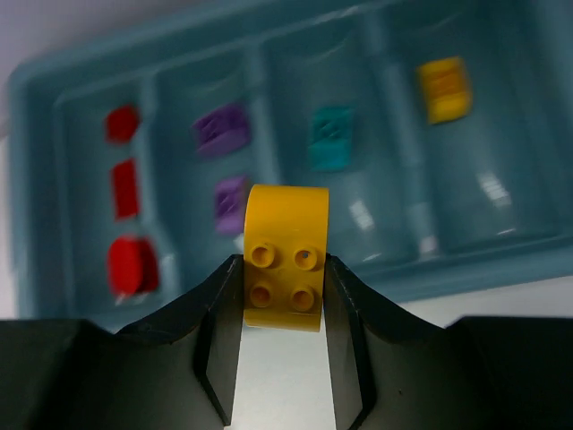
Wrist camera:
Which is the far one, pixel 78,152 or pixel 253,202? Format: JSON
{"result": "pixel 78,152"}

Between pixel 420,392 and pixel 278,33, how much farther out is the latter? (Unit: centimetres) Format: JSON
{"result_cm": 31}

Depth of pixel 498,97 minus depth of pixel 276,200? (Unit: centimetres) Format: JSON
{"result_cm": 20}

how far away is pixel 43,236 from the camera in this shot
(Unit: centimetres) Format: JSON
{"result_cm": 35}

So how far is pixel 253,202 from pixel 43,236? (Unit: centimetres) Format: JSON
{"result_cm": 31}

Measure how far pixel 420,392 and pixel 278,33 are from each other. (Unit: centimetres) Format: JSON
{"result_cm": 37}

how far pixel 78,152 from pixel 498,97
(Unit: centimetres) Format: JSON
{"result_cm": 45}

